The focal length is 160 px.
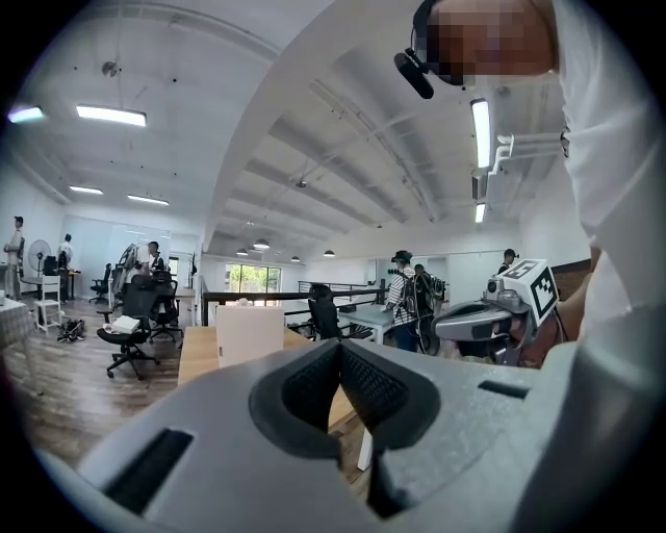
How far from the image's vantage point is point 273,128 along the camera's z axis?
6.537 ft

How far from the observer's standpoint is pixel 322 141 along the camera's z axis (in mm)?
2474

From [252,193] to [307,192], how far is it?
1.833 meters

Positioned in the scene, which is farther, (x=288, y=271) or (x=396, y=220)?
(x=288, y=271)

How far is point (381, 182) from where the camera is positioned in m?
3.656

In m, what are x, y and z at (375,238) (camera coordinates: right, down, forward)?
(1.690, -1.052, 6.491)

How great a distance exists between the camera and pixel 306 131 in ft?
7.343

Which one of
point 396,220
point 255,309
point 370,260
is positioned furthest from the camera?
point 370,260

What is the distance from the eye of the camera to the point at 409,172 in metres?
2.820

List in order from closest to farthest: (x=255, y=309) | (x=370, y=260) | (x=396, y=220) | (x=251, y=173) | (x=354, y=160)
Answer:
(x=255, y=309), (x=354, y=160), (x=251, y=173), (x=396, y=220), (x=370, y=260)

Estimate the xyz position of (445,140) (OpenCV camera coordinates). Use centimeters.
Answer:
(188.5, -211.3, 191.7)

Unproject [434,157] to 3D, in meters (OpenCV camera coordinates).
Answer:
(1.923, -2.060, 2.398)

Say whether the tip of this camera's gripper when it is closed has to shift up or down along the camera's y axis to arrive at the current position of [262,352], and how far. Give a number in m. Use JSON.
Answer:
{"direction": "down", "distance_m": 0.289}

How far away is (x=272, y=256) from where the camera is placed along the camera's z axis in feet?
21.486

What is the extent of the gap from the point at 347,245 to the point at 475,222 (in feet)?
16.891

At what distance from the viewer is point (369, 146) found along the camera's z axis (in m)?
2.538

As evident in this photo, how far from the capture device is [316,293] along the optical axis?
1.468 meters

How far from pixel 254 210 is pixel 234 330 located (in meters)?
5.835

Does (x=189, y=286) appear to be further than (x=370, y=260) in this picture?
No

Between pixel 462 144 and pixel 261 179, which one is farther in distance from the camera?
pixel 261 179

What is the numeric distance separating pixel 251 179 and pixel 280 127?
2078 millimetres

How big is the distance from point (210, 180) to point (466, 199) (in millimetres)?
7219

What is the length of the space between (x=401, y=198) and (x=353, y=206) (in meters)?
1.677

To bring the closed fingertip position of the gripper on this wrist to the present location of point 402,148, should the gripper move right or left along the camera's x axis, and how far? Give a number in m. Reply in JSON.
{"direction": "right", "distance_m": 1.179}

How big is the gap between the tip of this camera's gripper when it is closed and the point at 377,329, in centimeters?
168.6

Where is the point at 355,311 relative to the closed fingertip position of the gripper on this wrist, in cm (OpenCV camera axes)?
(26.6, 60.6, 196.7)

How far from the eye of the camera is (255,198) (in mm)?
4551
